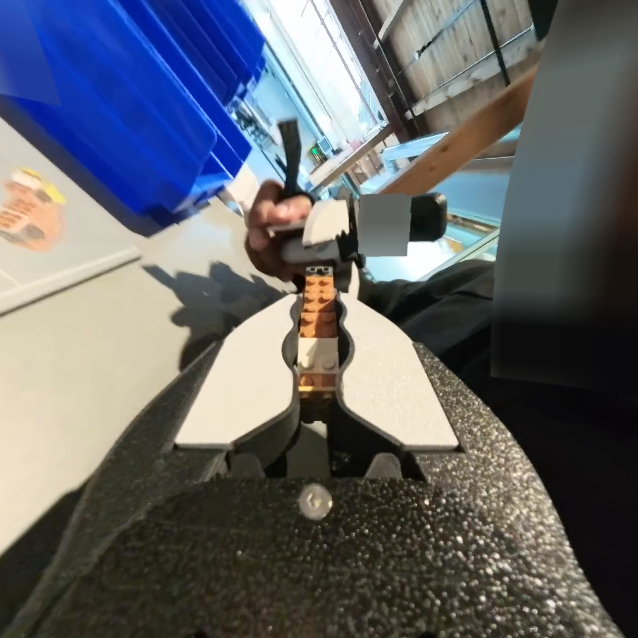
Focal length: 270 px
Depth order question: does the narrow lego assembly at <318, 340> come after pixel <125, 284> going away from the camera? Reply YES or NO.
NO

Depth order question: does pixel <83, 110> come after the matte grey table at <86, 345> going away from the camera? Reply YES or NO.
YES

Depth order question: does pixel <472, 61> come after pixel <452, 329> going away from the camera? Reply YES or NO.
YES

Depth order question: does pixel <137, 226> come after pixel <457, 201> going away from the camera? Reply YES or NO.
NO

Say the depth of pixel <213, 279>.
0.289 meters

